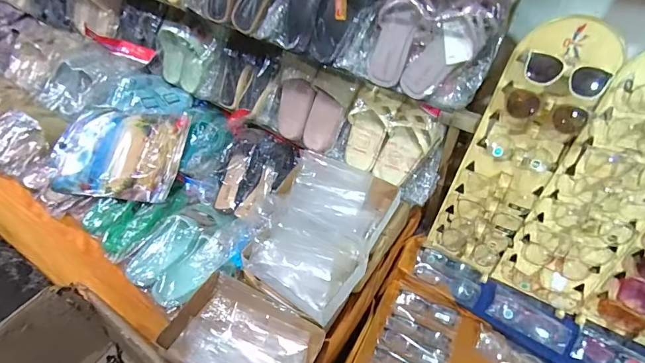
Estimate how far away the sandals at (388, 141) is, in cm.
82.7
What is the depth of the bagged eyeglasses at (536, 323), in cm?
77.1
